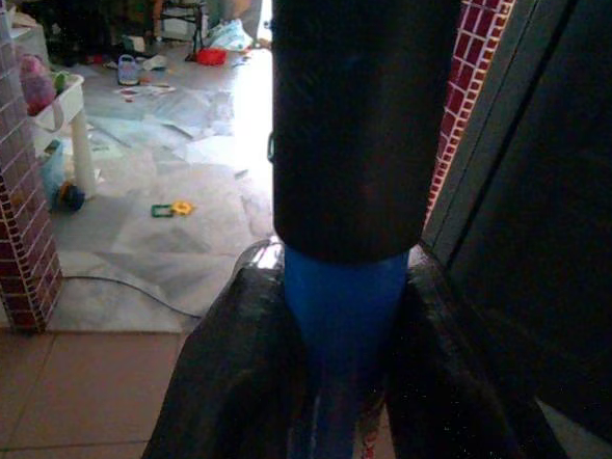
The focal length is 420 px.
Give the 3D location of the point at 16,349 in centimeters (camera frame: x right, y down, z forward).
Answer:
(-65.6, 27.1, 95.0)

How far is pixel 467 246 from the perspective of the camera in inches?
40.44

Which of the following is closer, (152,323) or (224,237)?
(152,323)

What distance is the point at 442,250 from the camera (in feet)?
3.48

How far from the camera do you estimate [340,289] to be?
6.3 cm

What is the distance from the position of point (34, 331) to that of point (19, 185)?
14.37 inches

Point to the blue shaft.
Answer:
(343, 340)

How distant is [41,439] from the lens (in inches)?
32.12

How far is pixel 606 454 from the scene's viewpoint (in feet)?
3.17

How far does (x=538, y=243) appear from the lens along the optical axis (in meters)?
0.93

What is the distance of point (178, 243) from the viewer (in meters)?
1.33

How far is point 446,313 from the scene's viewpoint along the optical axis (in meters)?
0.07

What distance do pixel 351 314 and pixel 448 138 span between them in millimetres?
916

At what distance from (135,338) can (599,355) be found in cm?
105.8

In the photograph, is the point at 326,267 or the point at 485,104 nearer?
the point at 326,267

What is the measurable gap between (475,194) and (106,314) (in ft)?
3.10

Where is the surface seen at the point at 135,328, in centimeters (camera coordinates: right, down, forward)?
(-42.2, 24.5, 104.4)
